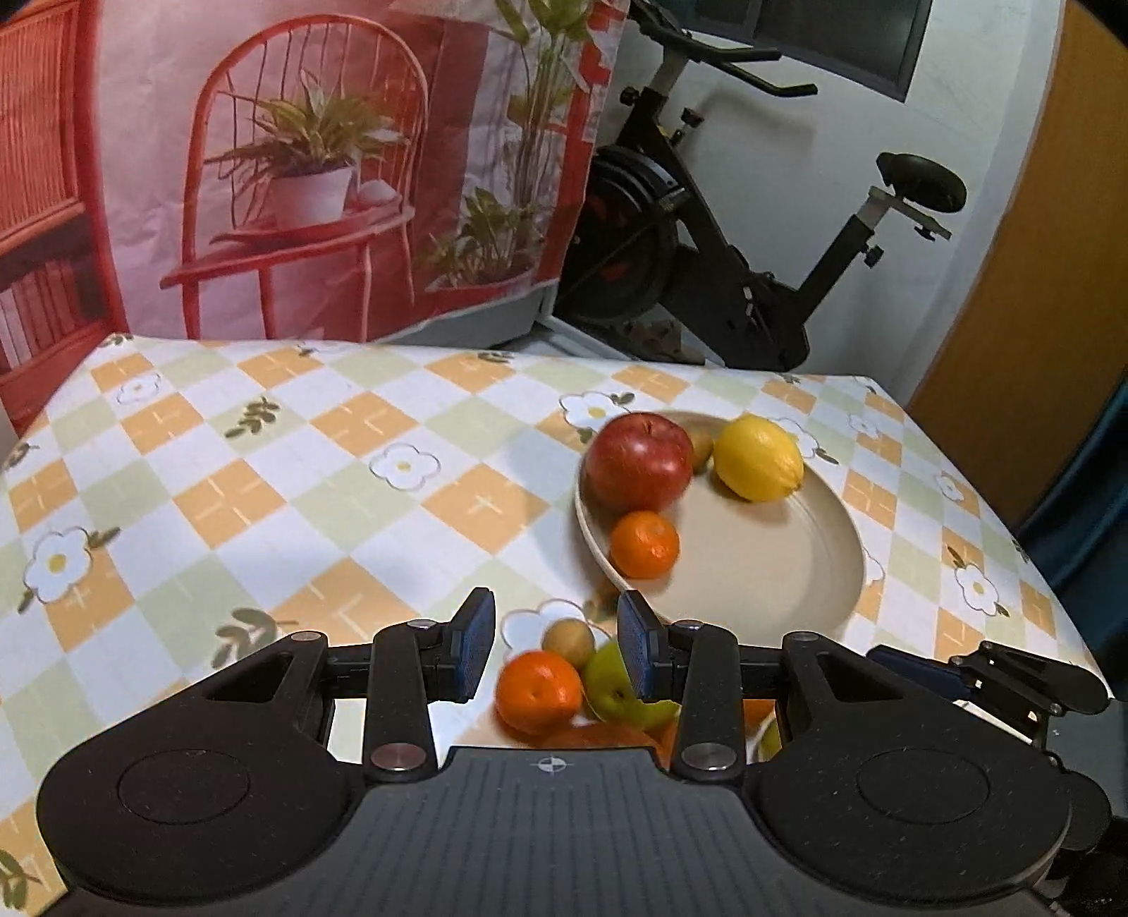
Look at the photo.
Query: If someone accidentally deleted half the image and the part of the cream plate at 765,571 vanished, which half went, right or left?
Result: right
Query: Which half of the picture (left or right) would you mask so that the yellow lemon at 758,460 stays visible?
Result: left
